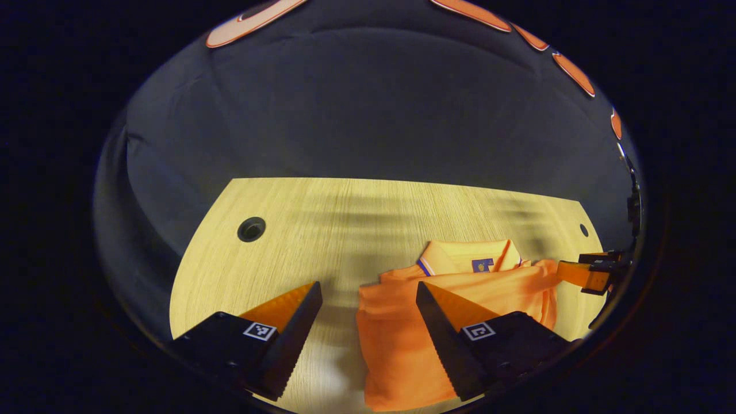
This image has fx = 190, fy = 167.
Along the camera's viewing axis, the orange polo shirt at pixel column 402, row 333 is 0.17 metres out.
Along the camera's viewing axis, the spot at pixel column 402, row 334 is 0.16 metres out.
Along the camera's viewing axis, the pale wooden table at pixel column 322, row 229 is 0.28 metres out.
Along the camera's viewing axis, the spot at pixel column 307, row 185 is 0.36 metres out.
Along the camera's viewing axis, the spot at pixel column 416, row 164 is 0.33 metres out.
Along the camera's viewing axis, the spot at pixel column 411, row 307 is 0.19 metres out.
